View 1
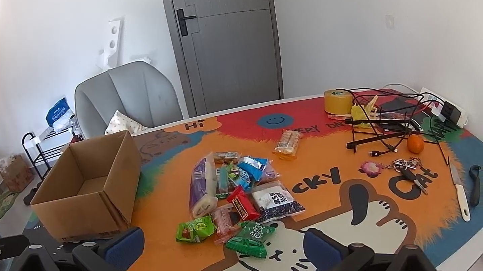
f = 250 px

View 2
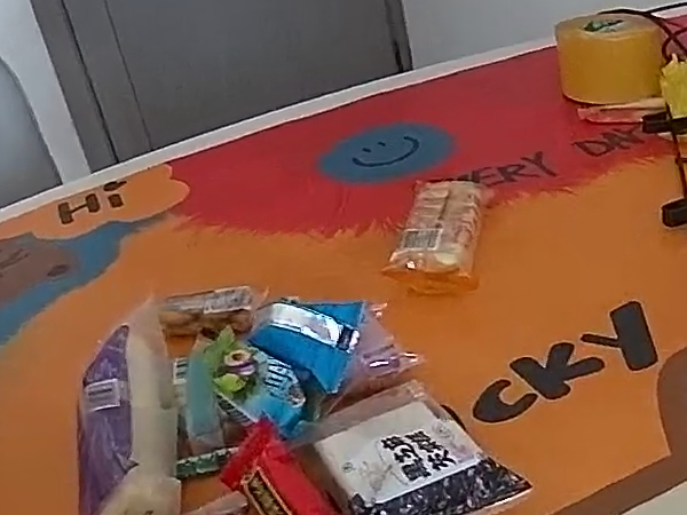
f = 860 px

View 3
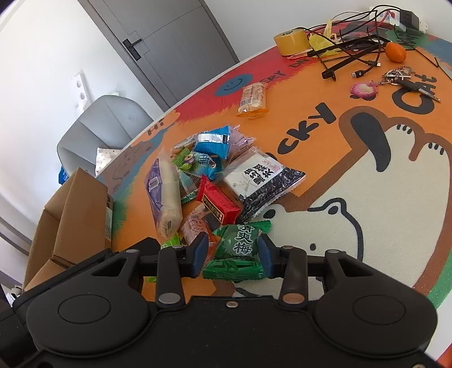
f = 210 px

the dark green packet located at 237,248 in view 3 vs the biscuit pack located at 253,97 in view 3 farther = The biscuit pack
